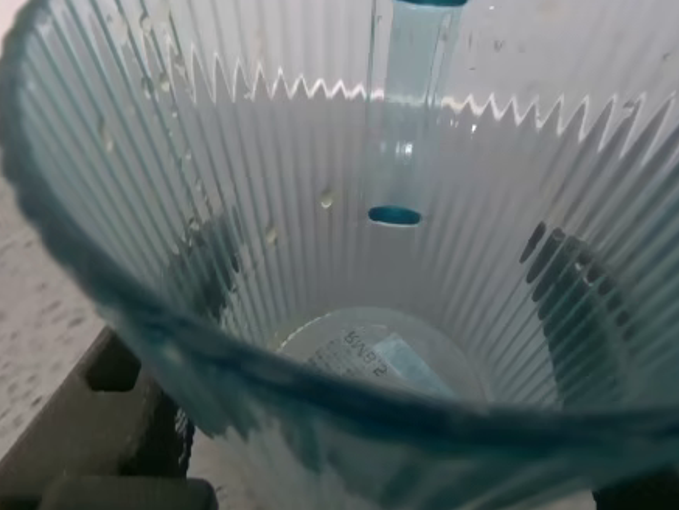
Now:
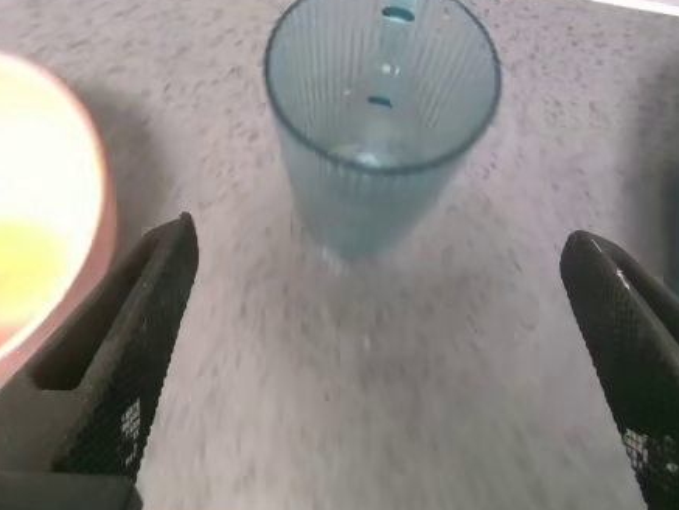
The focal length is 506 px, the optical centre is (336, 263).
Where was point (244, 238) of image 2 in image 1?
hidden
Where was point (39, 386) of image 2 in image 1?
on the gripper
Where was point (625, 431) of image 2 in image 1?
on the gripper
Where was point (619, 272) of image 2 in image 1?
on the gripper
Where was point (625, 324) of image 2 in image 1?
on the gripper
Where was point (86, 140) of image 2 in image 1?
out of view
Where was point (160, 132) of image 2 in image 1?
out of view
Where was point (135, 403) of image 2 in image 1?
on the gripper
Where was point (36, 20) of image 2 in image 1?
out of view
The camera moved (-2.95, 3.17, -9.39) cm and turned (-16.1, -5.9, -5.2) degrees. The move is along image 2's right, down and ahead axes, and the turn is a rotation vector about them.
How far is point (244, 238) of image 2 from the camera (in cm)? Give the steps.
Same point in image 1: hidden, so can't triangulate
Estimated depth ~ 27.1 cm
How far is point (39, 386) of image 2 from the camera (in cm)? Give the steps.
Same point in image 1: it moves with the camera, so can't triangulate
Estimated depth ~ 7.8 cm
